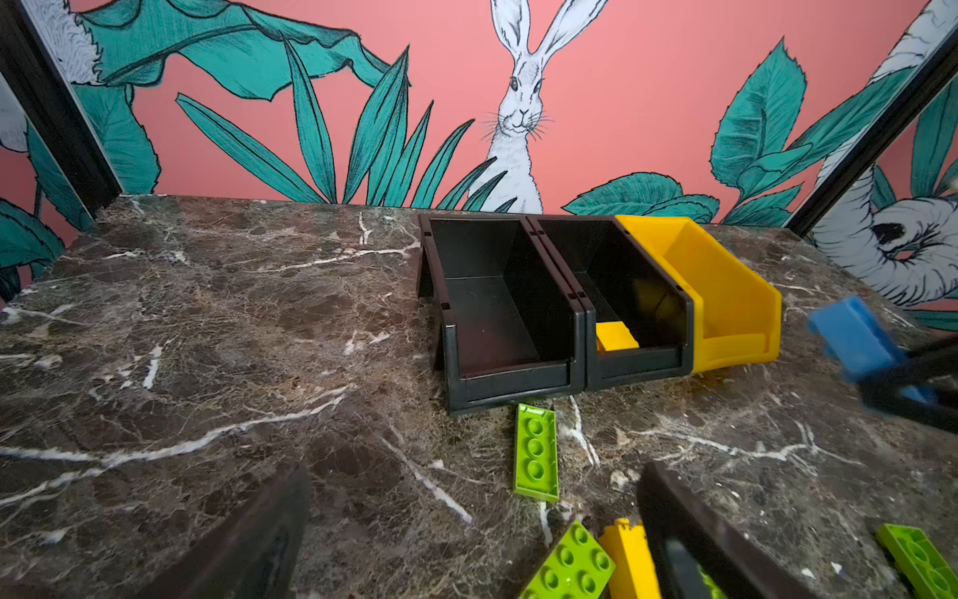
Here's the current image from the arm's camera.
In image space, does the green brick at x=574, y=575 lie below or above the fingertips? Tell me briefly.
In the photo, the green brick at x=574, y=575 is below the fingertips.
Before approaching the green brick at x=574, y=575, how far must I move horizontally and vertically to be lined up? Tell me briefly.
Shift 6.5 cm to the right and 14.7 cm down.
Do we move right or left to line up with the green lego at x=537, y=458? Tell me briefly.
Looks like right.
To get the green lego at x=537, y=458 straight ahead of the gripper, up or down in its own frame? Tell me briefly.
Move down.
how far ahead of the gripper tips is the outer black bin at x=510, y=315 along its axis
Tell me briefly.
Roughly 25.9 cm ahead of the tips.
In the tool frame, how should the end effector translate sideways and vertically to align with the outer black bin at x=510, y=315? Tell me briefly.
Go 5.0 cm to the right and 10.4 cm down.
